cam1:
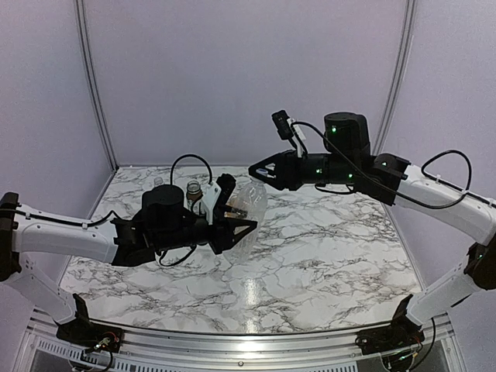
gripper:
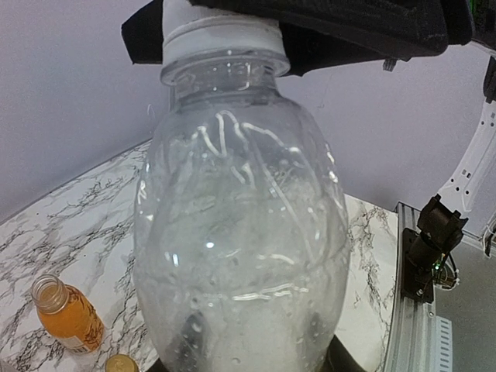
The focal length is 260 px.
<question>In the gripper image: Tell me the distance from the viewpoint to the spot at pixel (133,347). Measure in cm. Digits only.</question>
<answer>26.4</answer>
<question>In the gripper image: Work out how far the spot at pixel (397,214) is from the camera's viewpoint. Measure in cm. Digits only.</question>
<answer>57.5</answer>
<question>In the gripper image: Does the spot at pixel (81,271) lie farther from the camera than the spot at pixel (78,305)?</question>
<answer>Yes</answer>
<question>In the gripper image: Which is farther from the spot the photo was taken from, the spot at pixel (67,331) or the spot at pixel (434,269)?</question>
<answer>spot at pixel (434,269)</answer>
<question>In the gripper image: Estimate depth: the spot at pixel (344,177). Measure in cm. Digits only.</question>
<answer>66.9</answer>
